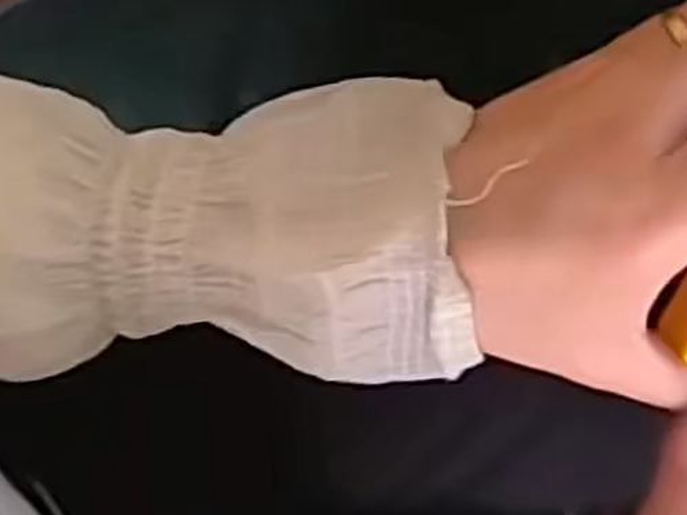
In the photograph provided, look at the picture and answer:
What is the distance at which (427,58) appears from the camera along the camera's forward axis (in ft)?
2.964

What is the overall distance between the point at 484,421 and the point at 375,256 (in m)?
0.247

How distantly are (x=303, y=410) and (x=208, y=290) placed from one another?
0.207 metres

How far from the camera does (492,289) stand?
27.2 cm

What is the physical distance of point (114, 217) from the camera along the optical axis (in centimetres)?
29.4

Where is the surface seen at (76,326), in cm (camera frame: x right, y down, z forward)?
(-7.2, 1.8, 30.4)

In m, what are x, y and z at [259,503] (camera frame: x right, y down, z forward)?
(-0.035, 0.106, 0.483)

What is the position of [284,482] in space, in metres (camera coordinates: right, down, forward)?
(-0.025, 0.099, 0.491)

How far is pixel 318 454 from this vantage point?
49.3 cm

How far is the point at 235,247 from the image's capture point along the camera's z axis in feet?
0.940

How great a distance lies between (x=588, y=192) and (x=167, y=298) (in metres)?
0.118

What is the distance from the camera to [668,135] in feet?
0.800

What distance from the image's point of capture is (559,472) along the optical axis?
1.624 feet

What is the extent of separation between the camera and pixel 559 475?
0.495 metres

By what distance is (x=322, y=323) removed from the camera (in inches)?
11.19
